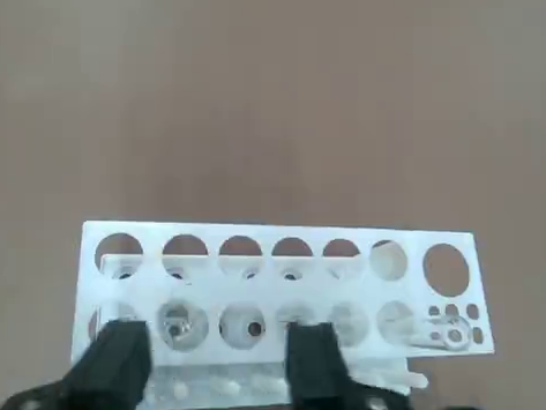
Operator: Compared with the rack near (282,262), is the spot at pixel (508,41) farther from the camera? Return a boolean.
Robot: True
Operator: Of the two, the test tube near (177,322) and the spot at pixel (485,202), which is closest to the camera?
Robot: The test tube near (177,322).
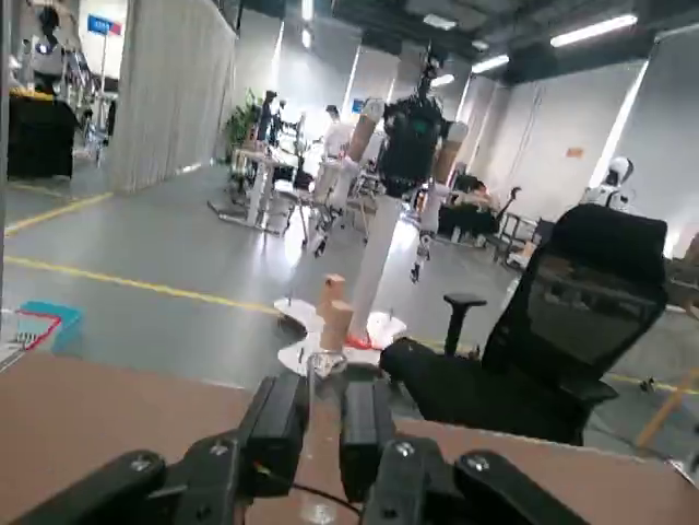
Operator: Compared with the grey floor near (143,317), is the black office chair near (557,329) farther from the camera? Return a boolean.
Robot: False
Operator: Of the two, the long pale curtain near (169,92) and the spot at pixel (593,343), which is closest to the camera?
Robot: The spot at pixel (593,343).
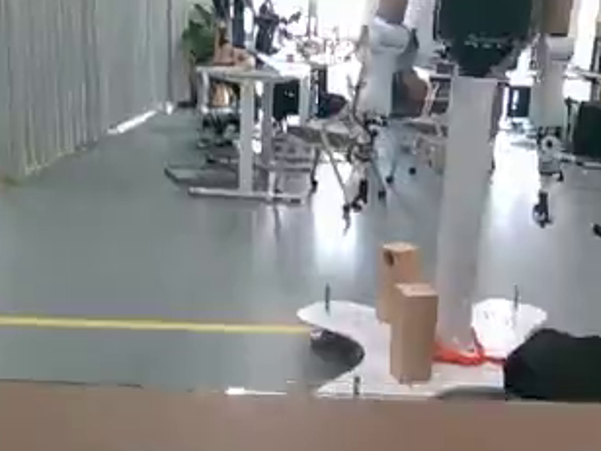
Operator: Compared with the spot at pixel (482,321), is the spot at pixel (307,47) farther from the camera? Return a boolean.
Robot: True
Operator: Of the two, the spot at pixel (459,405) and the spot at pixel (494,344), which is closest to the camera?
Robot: The spot at pixel (459,405).
